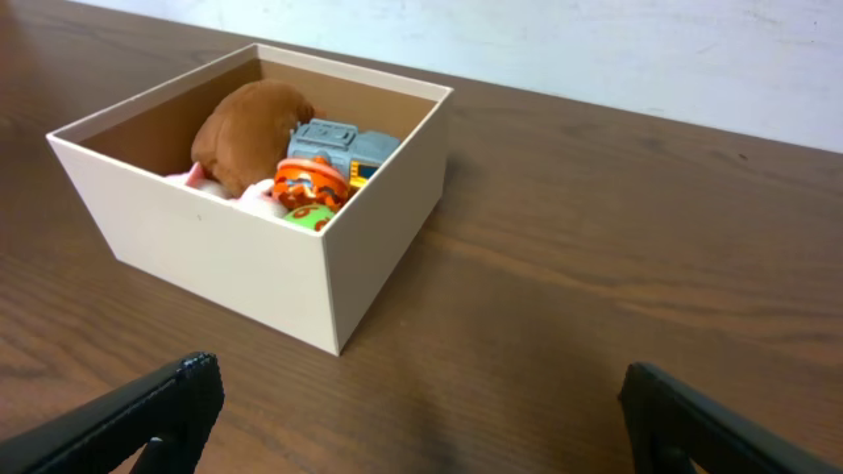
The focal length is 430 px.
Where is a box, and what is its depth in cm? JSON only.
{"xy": [297, 277], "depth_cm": 22.4}
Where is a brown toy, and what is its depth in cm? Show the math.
Pixel: (241, 140)
Edges: (216, 178), (288, 85)
Apparent size = √((288 − 216)² + (178 − 85)²) = 118 px
Physical size ≈ 9.0 cm
Depth = focal length × physical size / apparent size = 430 × 9.0 / 118 = 32.8 cm
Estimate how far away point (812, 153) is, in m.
0.494
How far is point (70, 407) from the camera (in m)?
0.232
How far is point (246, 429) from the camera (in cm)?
22.8
